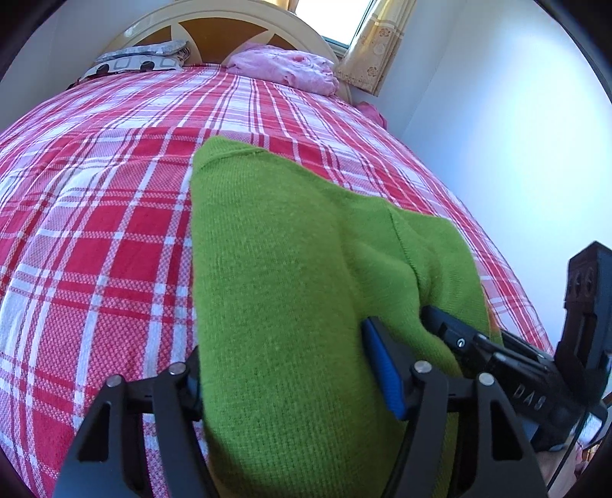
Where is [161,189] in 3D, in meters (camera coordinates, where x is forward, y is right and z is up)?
(0.168, -0.117, 0.062)

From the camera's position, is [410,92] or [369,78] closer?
[369,78]

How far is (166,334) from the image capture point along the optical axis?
0.333 feet

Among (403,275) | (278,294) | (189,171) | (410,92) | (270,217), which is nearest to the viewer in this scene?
(278,294)

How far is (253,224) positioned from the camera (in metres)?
0.105

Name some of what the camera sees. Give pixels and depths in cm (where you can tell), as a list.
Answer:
- patterned pillow (138, 61)
- pink crumpled cloth (287, 69): 82.6 cm
- curtained window (378, 38)
- rounded headboard (214, 23)
- red plaid bed cover (95, 229)
- white wall (497, 134)

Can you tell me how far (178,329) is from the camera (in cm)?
10.6

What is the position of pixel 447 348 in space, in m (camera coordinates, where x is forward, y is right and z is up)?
(0.103, 0.081, -0.047)

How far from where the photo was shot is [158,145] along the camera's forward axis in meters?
0.210

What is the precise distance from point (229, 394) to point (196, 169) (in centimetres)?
14.0

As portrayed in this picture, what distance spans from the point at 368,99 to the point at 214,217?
1.840 metres

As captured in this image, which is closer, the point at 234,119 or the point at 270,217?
the point at 270,217

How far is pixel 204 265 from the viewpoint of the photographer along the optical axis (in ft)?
0.311

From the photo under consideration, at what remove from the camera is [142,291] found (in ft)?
0.363

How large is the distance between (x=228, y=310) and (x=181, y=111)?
1.311ft

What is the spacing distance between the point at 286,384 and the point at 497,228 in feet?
4.917

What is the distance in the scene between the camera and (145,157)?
0.189m

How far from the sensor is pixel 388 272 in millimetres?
133
